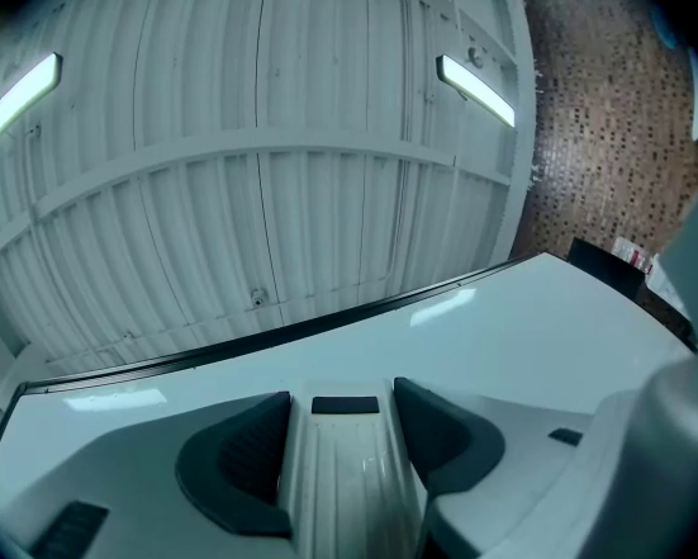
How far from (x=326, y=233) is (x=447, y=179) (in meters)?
1.29

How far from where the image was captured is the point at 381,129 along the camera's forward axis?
1172mm

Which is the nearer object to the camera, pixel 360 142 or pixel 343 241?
pixel 360 142

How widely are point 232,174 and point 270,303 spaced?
908 millimetres

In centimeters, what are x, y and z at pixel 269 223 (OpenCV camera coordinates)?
(-49.8, -35.7, 113.0)

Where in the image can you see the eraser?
(350, 481)

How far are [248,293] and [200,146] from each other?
3.129 feet

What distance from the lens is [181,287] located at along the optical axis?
1004 mm

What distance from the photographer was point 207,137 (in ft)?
2.32

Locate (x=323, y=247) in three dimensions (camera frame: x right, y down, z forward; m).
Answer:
(-0.182, -0.232, 1.372)

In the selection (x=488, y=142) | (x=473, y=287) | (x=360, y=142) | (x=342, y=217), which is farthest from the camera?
(x=488, y=142)

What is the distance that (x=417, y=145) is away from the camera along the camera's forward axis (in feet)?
4.03

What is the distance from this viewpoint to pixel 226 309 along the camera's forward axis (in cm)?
121.6

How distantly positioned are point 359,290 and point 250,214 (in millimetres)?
1068

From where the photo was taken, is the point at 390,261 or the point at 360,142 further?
the point at 390,261

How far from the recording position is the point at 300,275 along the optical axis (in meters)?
1.39

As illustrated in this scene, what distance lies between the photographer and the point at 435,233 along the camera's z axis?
1.85 meters

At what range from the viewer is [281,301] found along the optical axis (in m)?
1.40

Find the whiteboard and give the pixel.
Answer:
(504,339)
